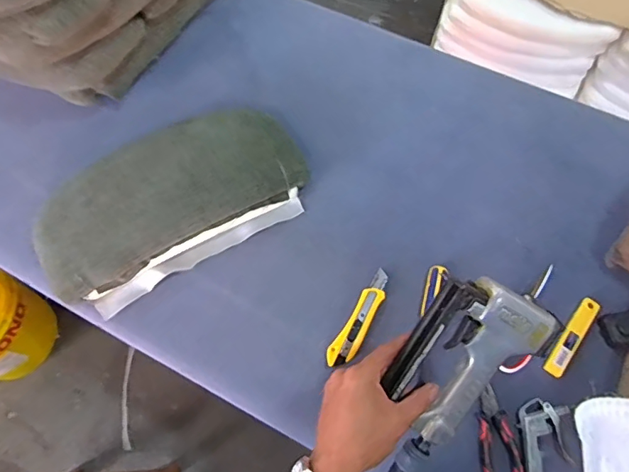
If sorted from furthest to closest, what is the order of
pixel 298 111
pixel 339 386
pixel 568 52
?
pixel 568 52 → pixel 298 111 → pixel 339 386

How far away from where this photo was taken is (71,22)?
0.715m

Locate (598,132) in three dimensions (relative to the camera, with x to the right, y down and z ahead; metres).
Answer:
(0.535, -0.194, 0.903)

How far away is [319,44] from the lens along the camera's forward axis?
941 mm

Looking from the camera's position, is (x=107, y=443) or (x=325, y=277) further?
(x=107, y=443)

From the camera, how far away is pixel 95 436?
1443 mm

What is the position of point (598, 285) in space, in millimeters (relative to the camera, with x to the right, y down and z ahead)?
(451, 78, 762)

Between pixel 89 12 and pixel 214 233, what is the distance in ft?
1.296

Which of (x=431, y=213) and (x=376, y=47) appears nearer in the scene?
(x=431, y=213)

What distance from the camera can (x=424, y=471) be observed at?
66.3 centimetres

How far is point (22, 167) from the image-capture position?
2.830ft

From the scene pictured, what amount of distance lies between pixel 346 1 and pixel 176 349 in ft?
6.136

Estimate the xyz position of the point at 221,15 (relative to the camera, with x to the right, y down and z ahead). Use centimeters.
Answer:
(-19.3, -45.4, 99.2)

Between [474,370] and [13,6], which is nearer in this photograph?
[474,370]

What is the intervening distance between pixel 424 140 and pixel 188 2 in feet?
1.767

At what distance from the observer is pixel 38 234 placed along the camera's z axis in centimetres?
77.1

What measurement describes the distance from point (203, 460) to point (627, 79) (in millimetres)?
1662

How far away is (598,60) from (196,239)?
4.263ft

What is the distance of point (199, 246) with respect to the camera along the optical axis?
788mm

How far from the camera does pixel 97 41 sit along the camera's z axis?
2.690 feet

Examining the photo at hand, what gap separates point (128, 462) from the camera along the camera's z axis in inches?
53.02

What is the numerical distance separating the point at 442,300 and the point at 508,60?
127.9 centimetres

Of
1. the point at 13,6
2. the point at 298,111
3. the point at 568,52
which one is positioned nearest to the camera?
the point at 13,6
